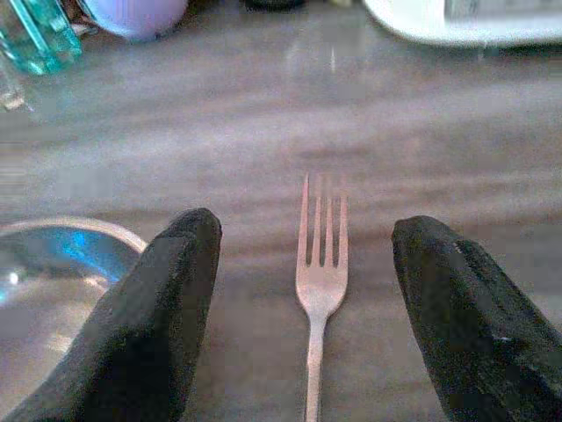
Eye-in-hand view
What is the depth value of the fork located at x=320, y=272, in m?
0.161 m
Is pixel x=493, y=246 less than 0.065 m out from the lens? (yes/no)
No
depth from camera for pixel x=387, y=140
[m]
0.227 m
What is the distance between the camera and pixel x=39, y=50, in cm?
36.3 cm
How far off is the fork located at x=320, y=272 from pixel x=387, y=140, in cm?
10.9 cm
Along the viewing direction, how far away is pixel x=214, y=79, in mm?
312 mm
